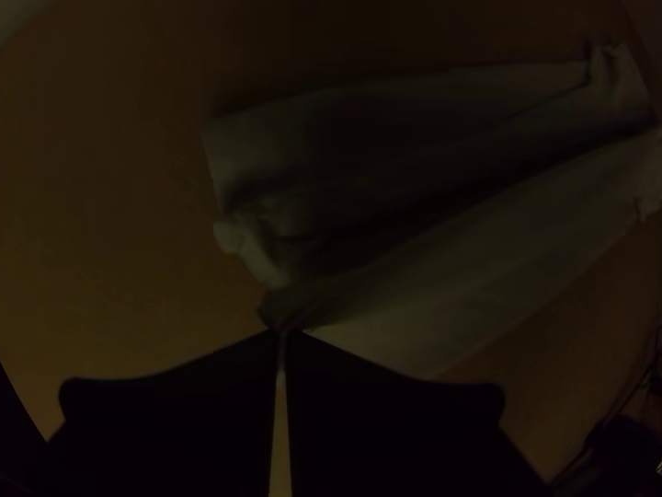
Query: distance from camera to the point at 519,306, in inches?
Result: 8.4in.
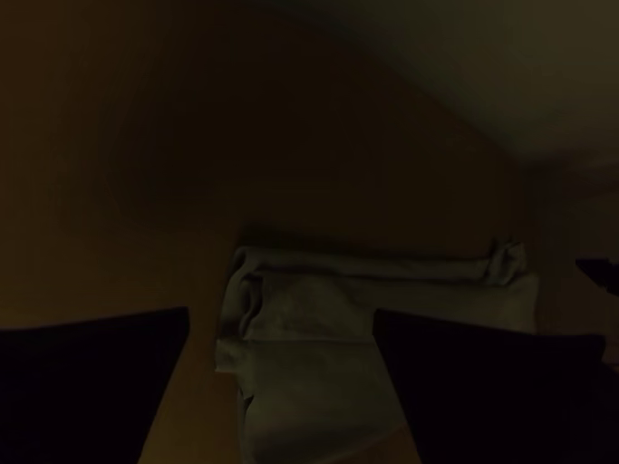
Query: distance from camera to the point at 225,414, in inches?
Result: 7.0in.
